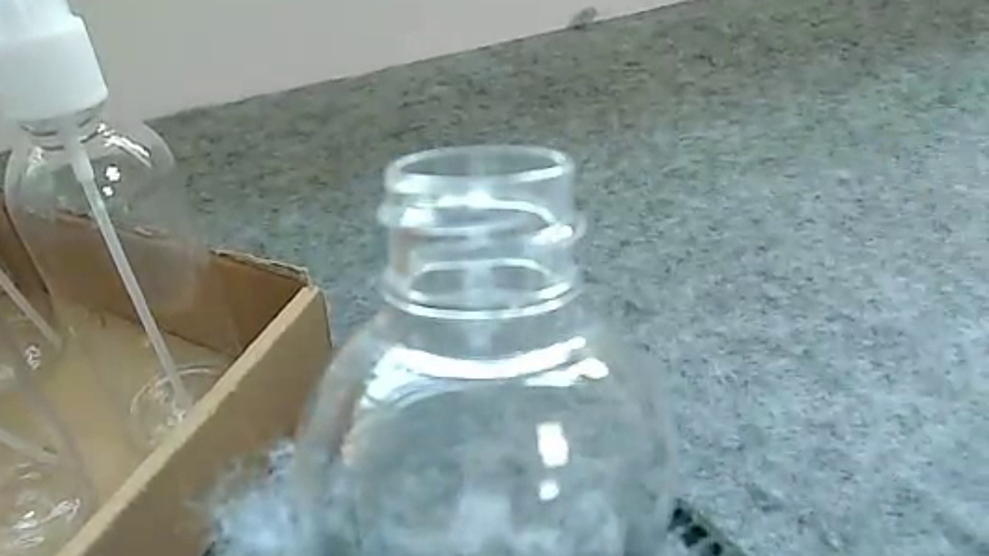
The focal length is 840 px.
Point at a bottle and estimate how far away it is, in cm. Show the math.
Location: (96, 187)
Edges: (12, 215), (161, 142)
Apparent size = √((161 − 12)² + (215 − 142)²) = 166 px
True size ≈ 3.9 cm
Distance from the camera = focal length × true size ÷ apparent size = 840 × 3.9 ÷ 166 = 19.7 cm
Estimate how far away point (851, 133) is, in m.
0.332
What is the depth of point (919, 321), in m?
0.256
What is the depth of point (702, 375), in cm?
25.0
